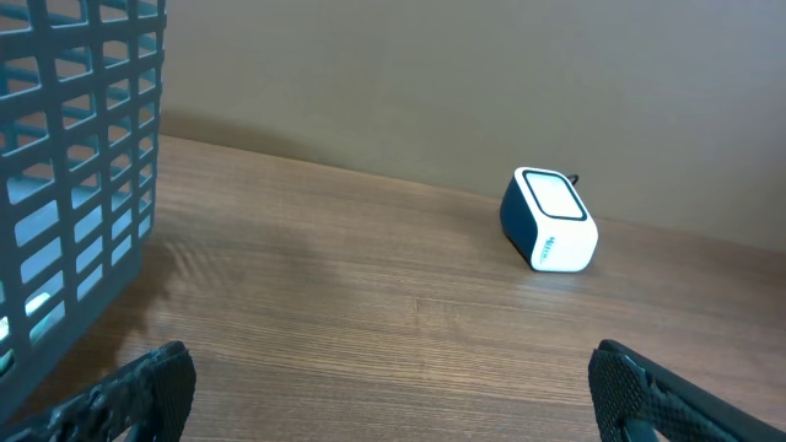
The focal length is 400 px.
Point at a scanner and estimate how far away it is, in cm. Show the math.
Position in the image: (549, 219)
Edge pixels: (516, 171), (576, 272)
Size in pixels = √((576 - 516)² + (272 - 171)²) = 117 px
True size ≈ 14.7 cm
Distance = focal length × true size / size in pixels = 400 × 14.7 / 117 = 50.3 cm
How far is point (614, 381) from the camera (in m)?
0.084
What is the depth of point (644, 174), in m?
0.646
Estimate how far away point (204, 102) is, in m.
0.567
